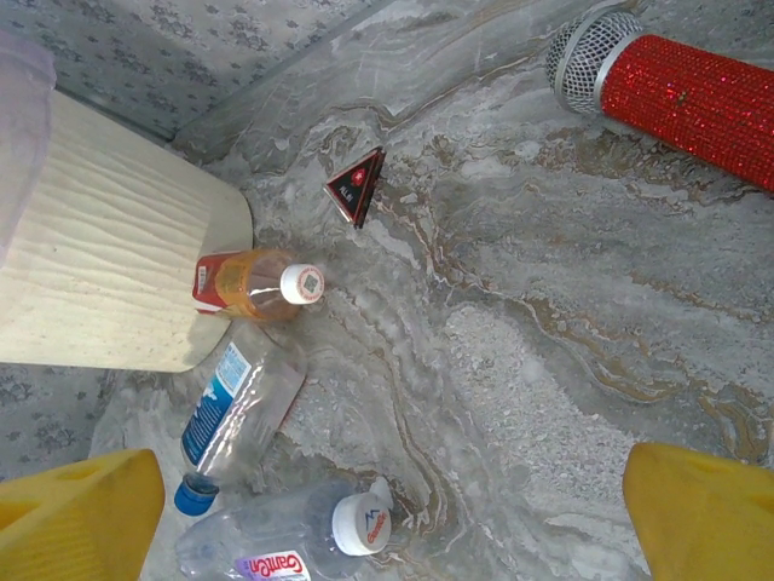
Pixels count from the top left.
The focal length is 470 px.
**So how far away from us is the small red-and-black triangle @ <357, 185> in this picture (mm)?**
380 mm

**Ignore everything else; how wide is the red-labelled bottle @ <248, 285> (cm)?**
5.5 cm

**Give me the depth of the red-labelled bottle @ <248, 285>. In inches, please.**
14.3 in

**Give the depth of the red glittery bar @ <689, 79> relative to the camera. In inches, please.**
7.8 in

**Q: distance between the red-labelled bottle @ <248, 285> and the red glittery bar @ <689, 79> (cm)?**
29.9 cm

